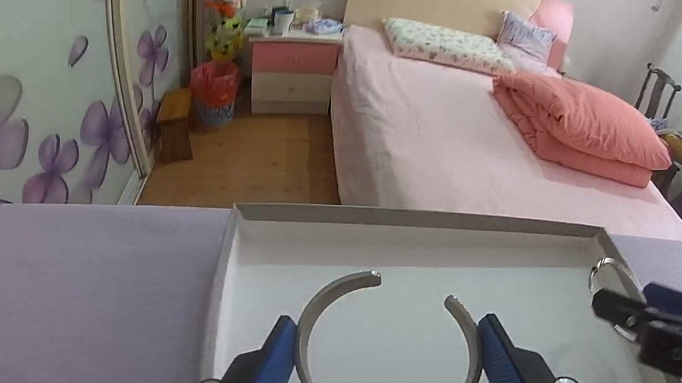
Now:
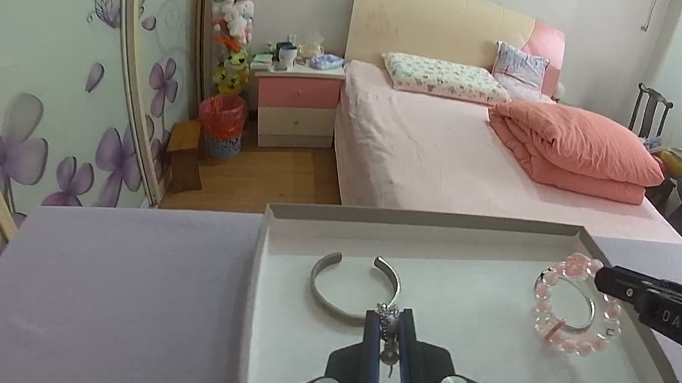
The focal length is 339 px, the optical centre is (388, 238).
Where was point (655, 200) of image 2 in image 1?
[659, 182]
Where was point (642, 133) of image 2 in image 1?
[649, 113]
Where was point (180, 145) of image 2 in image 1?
[170, 115]
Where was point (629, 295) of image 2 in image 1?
moved
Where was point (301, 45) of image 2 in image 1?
[298, 10]
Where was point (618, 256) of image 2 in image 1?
[633, 256]
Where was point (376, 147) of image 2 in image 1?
[373, 116]
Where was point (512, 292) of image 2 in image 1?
[523, 309]
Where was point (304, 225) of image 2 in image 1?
[280, 228]
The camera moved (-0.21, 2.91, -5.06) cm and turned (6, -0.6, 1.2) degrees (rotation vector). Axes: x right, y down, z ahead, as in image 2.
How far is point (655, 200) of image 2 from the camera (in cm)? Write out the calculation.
Same point in image 1: (659, 182)
Lens distortion: too large to triangulate
Estimated depth ≈ 199.7 cm
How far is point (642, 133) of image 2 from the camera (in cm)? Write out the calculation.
Same point in image 1: (649, 113)
Lens distortion: too large to triangulate
Estimated depth ≈ 202.9 cm
